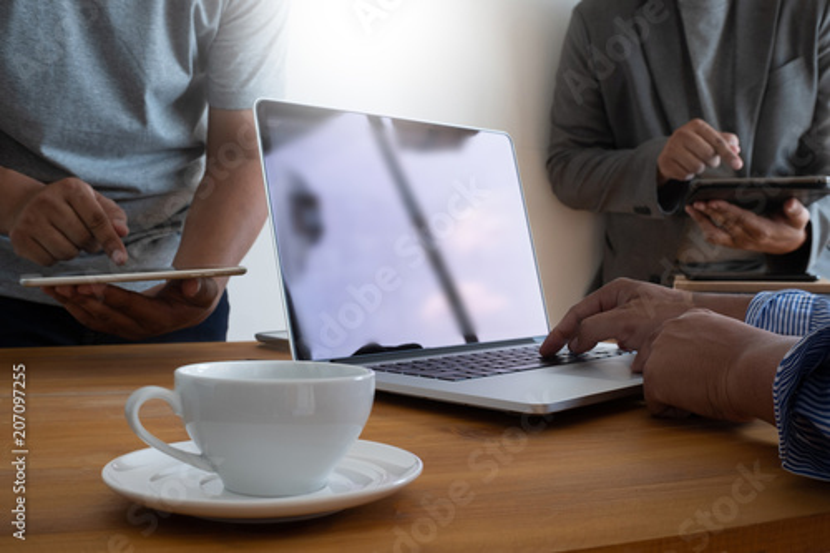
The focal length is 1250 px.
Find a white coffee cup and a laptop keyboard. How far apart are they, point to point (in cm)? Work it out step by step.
White coffee cup: at (264, 420), depth: about 66.7 cm
Laptop keyboard: at (487, 364), depth: about 104.4 cm
Gap across the image: about 14.1 cm
Depth gap = 104.4 - 66.7 = 37.7 cm
Total distance = sqrt(gap across the image^2 + depth gap^2) = sqrt(14.1^2 + 37.7^2) = 40.3 cm
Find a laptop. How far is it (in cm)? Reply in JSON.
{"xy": [419, 259], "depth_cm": 113.4}
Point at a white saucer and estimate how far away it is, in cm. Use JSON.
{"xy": [221, 504], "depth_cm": 64.9}
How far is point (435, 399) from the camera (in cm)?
92.5
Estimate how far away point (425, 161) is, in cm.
116.3
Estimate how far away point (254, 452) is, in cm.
67.1
